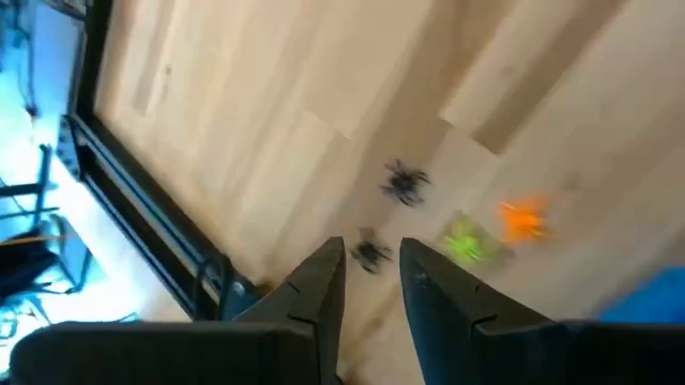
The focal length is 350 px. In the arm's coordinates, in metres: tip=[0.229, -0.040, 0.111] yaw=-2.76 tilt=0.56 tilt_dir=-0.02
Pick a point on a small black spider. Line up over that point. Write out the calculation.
Small black spider: at (371, 255)
Going straight down, the gripper lands at: (461, 201)
Error right in the picture ≈ -0.062 m
Error up in the picture ≈ -0.045 m
Picture right, in the arm's axes = (cos(yaw), sin(yaw)) = (cos(-2.76), sin(-2.76)) = (-0.928, -0.372)
Picture up, in the arm's axes = (-sin(yaw), cos(yaw)) = (0.372, -0.928)
Move = error right × picture right + error up × picture up = -0.062 × (-0.928, -0.372) + (-0.045) × (0.372, -0.928) = (0.041, 0.065) m
Goal = tip + move = (0.229, -0.040) + (0.041, 0.065) = (0.270, 0.025) m
Length of the move = √(0.041² + 0.065²) = 0.077 m
Lined up already (within 0.02 m)? 0.077 ≥ 0.02, so no
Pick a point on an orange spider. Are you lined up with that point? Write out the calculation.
Orange spider: at (523, 218)
Going straight down, the gripper lands at: (461, 201)
Error right in the picture ≈ 0.036 m
Error up in the picture ≈ -0.008 m
Picture right, in the arm's axes = (cos(yaw), sin(yaw)) = (cos(-2.76), sin(-2.76)) = (-0.928, -0.372)
Picture up, in the arm's axes = (-sin(yaw), cos(yaw)) = (0.372, -0.928)
Move = error right × picture right + error up × picture up = 0.036 × (-0.928, -0.372) + (-0.008) × (0.372, -0.928) = (-0.036, -0.006) m
Goal = tip + move = (0.229, -0.040) + (-0.036, -0.006) = (0.193, -0.046) m
Length of the move = √((-0.036)² + (-0.006)²) = 0.036 m
Lined up (within 0.02 m)? 0.036 ≥ 0.02, so no
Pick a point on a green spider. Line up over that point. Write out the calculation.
Green spider: at (466, 243)
Going straight down, the gripper lands at: (461, 201)
Error right in the picture ≈ 0.004 m
Error up in the picture ≈ -0.027 m
Picture right, in the arm's axes = (cos(yaw), sin(yaw)) = (cos(-2.76), sin(-2.76)) = (-0.928, -0.372)
Picture up, in the arm's axes = (-sin(yaw), cos(yaw)) = (0.372, -0.928)
Move = error right × picture right + error up × picture up = 0.004 × (-0.928, -0.372) + (-0.027) × (0.372, -0.928) = (-0.014, 0.024) m
Goal = tip + move = (0.229, -0.040) + (-0.014, 0.024) = (0.215, -0.016) m
Length of the move = √((-0.014)² + 0.024²) = 0.028 m
Lined up already (within 0.02 m)? 0.028 ≥ 0.02, so no
